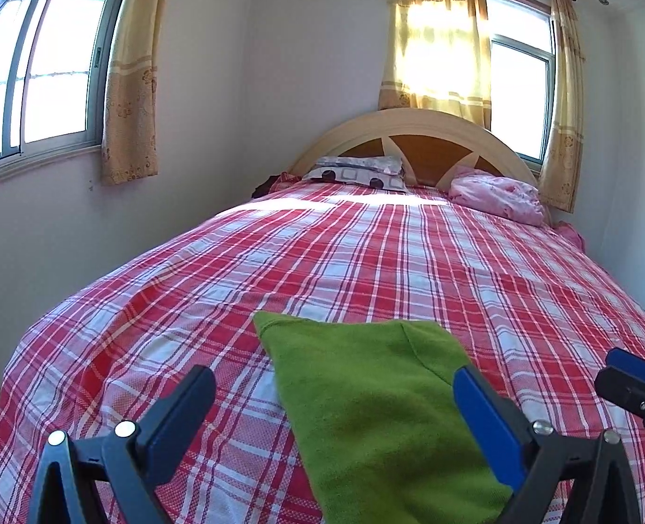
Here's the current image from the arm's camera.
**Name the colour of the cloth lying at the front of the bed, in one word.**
Green

**How far away does the patterned pillow @ column 360, row 171 sit from the point where this was shot? Use a full sentence.**
From the lens, the patterned pillow @ column 360, row 171 is about 1.604 m away.

**Depth of the point at column 270, row 138 from the viewer? Use a full sentence.**
The distance from the camera to the point at column 270, row 138 is 2.029 m.

**What distance separates the arched wooden headboard @ column 416, row 129 from the camera? Use a full sentence.**
The distance from the camera to the arched wooden headboard @ column 416, row 129 is 1.697 m.

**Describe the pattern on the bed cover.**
The bed cover has a plaid pattern of crossing stripes.

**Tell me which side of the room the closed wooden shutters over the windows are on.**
The windows have curtains, not shutters.

**For this image, determine the depth of the point at column 527, row 269. Use a full sentence.**
The point at column 527, row 269 is at a depth of 0.662 m.

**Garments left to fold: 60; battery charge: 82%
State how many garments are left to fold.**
There are 60 garments left to fold.

